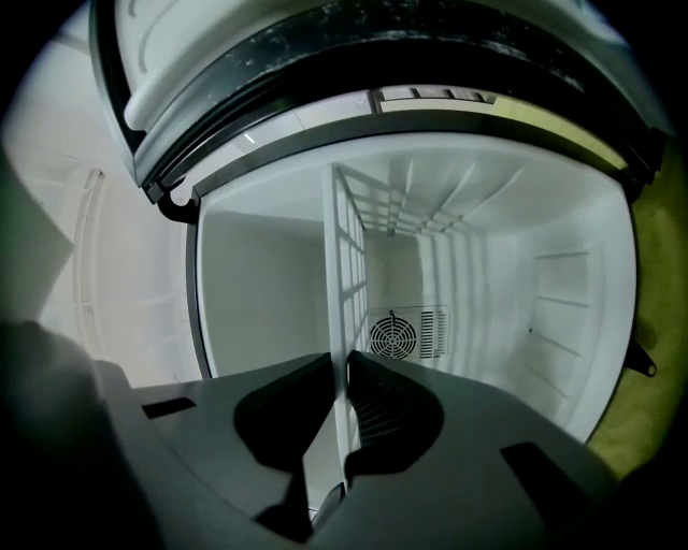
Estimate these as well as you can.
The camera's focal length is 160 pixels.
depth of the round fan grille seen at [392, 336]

9.9 in.

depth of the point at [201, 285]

3.9 in.

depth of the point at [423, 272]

9.7 in.

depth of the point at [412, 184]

4.3 in.

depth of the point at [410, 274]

9.9 in.

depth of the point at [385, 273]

10.1 in.

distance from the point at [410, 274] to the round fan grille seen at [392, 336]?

4.2 in.

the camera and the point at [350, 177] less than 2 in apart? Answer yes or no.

No.

